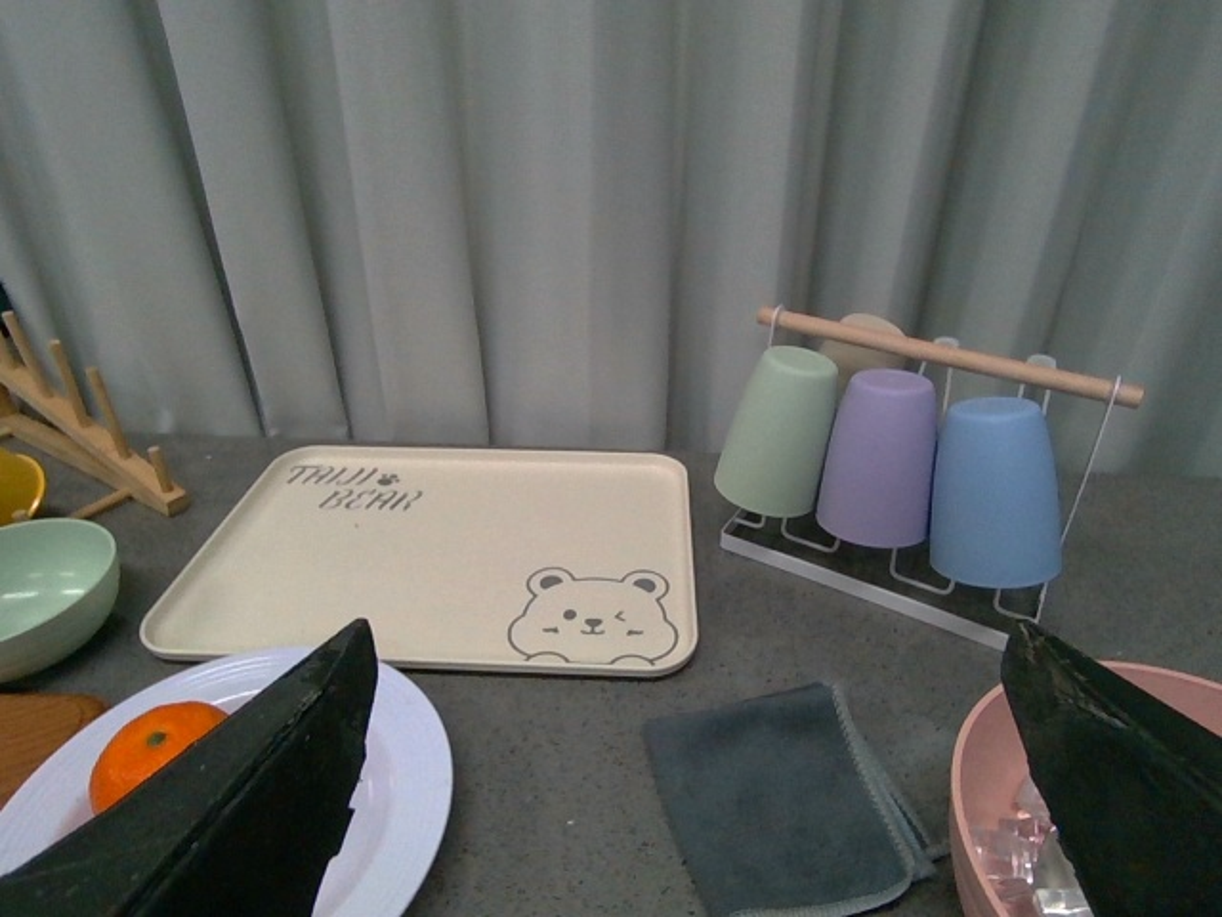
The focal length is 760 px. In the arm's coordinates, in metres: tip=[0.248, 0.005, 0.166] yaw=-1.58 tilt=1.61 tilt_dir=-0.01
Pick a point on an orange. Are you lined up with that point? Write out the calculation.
Orange: pixel (151, 747)
Spot straight below the gripper: below the picture
Error right in the picture ≈ -0.232 m
Error up in the picture ≈ 0.174 m
Picture right, in the arm's axes = (cos(yaw), sin(yaw)) = (cos(-1.58), sin(-1.58)) = (-0.009, -1.000)
Picture up, in the arm's axes = (-sin(yaw), cos(yaw)) = (1.000, -0.009)
Move = error right × picture right + error up × picture up = -0.232 × (-0.009, -1.000) + 0.174 × (1.000, -0.009) = (0.176, 0.230) m
New position = tip + move = (0.248, 0.005) + (0.176, 0.230) = (0.424, 0.235) m
Distance to move = √(0.176² + 0.230²) = 0.290 m
Lined up (within 0.02 m)? 0.290 ≥ 0.02, so no
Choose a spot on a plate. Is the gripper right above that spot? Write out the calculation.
Plate: pixel (403, 765)
Spot straight below the gripper: below the picture
Error right in the picture ≈ -0.123 m
Error up in the picture ≈ 0.198 m
Picture right, in the arm's axes = (cos(yaw), sin(yaw)) = (cos(-1.58), sin(-1.58)) = (-0.009, -1.000)
Picture up, in the arm's axes = (-sin(yaw), cos(yaw)) = (1.000, -0.009)
Move = error right × picture right + error up × picture up = -0.123 × (-0.009, -1.000) + 0.198 × (1.000, -0.009) = (0.199, 0.121) m
New position = tip + move = (0.248, 0.005) + (0.199, 0.121) = (0.447, 0.126) m
Distance to move = √(0.199² + 0.121²) = 0.233 m
Lined up (within 0.02 m)? 0.233 ≥ 0.02, so no
